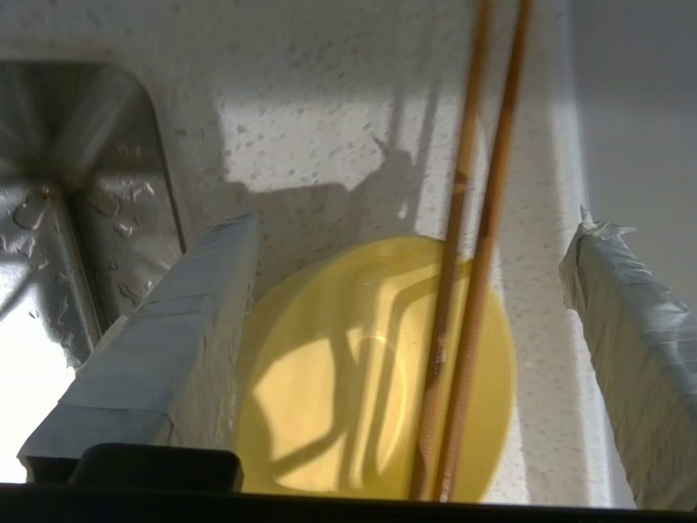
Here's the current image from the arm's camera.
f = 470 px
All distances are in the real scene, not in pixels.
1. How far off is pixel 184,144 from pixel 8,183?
0.202 m
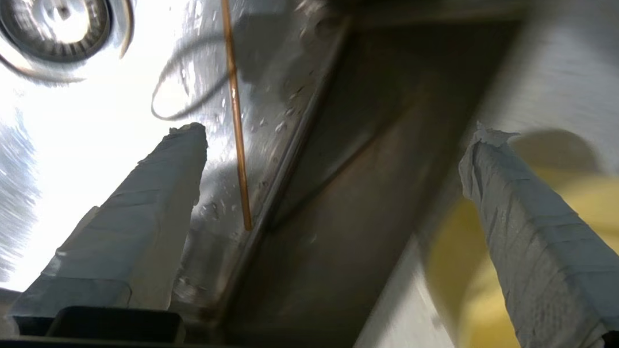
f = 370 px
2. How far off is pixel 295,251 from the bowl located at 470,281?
0.200 m
